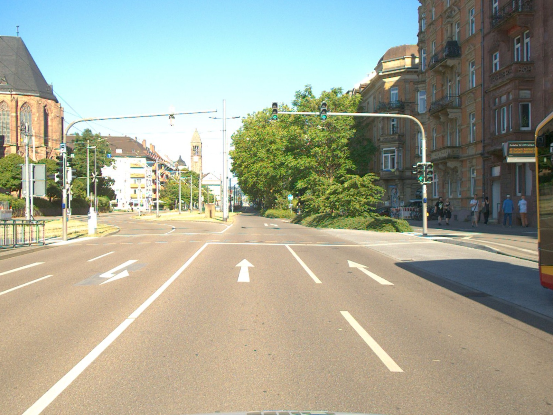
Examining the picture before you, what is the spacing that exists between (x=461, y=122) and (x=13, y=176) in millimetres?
54787

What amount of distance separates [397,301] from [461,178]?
3602cm

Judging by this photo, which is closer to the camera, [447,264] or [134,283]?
[134,283]

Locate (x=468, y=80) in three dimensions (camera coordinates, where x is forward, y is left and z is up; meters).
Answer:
(40.71, -13.88, 8.77)

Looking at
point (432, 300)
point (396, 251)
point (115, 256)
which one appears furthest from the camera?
point (396, 251)

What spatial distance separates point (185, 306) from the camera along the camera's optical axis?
27.6 ft

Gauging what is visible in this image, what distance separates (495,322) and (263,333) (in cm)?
325

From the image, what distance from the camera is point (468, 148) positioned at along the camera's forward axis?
134 ft

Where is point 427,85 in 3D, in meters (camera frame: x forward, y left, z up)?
(49.78, -13.32, 10.28)

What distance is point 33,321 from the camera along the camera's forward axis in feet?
24.7

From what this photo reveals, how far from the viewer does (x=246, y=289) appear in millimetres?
10160

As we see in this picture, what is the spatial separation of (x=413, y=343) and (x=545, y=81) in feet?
92.3

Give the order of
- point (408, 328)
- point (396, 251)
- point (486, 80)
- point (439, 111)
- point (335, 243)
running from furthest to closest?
point (439, 111), point (486, 80), point (335, 243), point (396, 251), point (408, 328)

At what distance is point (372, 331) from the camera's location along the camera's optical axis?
7037 mm

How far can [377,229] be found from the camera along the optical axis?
1220 inches

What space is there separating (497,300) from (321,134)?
56.2 metres

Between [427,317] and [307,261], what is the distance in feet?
24.3

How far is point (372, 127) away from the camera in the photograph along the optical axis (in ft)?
235

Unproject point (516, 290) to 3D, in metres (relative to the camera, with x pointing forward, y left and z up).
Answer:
(10.45, -4.44, -1.46)

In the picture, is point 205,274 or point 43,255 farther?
point 43,255

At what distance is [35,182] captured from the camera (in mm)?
56412

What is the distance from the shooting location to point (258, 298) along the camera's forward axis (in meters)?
9.23
